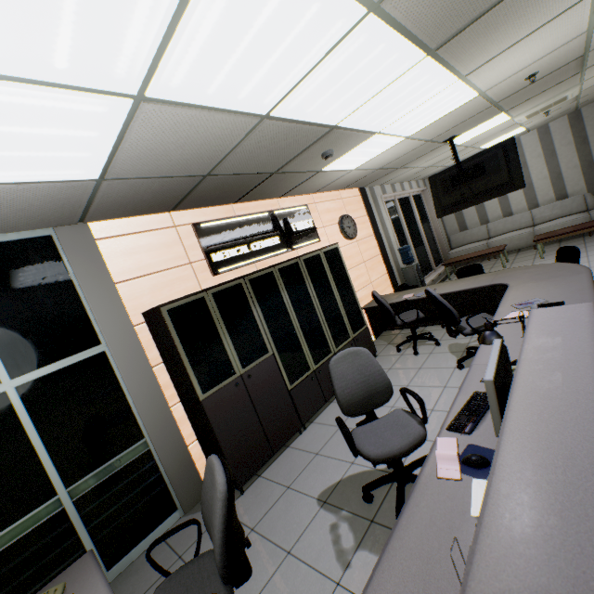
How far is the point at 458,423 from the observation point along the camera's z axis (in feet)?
6.21

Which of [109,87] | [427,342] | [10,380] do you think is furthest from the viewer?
[427,342]

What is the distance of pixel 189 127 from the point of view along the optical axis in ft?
6.98

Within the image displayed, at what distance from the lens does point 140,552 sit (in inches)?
115

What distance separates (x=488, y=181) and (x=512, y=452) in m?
5.45

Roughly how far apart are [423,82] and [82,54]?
2.81 m

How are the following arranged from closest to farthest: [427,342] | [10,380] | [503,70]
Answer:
[10,380], [503,70], [427,342]

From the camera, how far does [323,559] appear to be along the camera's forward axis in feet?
7.25

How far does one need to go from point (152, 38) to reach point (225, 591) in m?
2.80

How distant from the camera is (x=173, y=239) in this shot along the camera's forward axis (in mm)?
3754

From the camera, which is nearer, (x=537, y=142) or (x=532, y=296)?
(x=532, y=296)

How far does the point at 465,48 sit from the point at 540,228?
8300 mm

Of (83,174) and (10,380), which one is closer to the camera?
(83,174)

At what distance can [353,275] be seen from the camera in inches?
251

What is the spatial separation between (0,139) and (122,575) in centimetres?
362

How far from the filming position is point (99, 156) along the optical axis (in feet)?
6.77

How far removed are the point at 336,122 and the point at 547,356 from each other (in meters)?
2.67

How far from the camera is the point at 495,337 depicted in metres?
2.03

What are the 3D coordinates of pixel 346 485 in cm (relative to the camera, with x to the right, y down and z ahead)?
(47, 178, 280)

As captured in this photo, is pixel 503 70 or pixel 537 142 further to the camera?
pixel 537 142

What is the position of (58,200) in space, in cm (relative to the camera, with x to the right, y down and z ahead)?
(-196, -79, 245)

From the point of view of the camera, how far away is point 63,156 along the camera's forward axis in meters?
1.92

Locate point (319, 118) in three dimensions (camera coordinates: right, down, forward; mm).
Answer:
(211, -1655, 2752)
